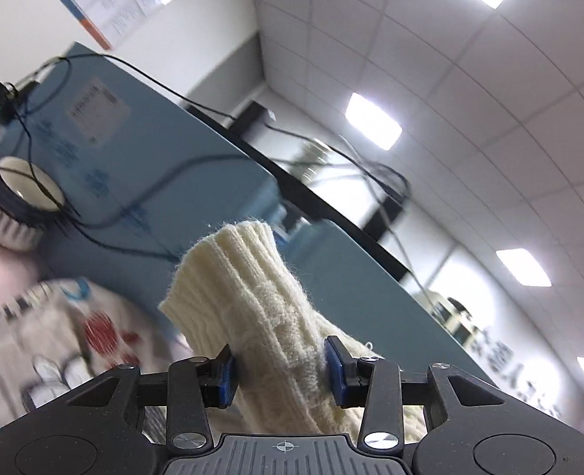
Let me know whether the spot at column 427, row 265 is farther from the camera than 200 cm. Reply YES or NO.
YES
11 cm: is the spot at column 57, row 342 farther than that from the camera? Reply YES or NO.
YES
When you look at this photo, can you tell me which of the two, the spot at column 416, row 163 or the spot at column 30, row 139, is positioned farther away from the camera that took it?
The spot at column 416, row 163
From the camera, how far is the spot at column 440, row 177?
309.6 cm
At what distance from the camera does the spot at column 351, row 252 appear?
34.1 cm
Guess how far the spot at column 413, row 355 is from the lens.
34.8 cm
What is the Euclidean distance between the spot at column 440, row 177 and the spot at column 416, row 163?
29.6 cm
